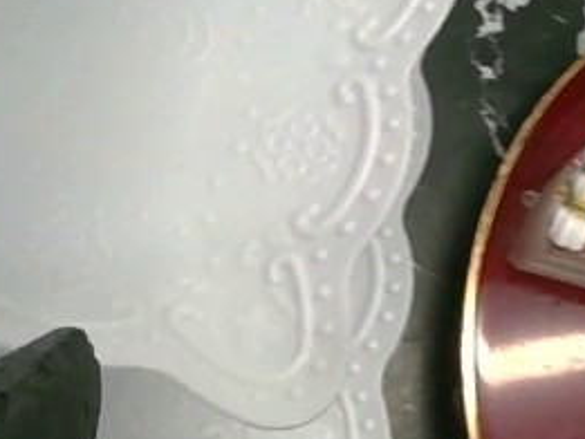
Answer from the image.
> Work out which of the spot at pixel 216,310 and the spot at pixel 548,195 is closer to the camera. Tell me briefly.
The spot at pixel 216,310, it seems.
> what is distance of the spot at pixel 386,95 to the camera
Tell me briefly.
Depth: 18.9 centimetres.
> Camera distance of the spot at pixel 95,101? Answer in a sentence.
I'd estimate 19.0 centimetres.
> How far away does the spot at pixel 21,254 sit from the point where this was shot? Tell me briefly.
Close to 17.7 centimetres.
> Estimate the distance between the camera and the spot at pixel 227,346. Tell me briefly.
Approximately 17.4 centimetres.
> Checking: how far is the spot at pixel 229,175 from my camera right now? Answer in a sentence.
That's 18.5 centimetres.
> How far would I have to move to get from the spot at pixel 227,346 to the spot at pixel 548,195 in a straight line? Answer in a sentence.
It comes to 17.2 centimetres.
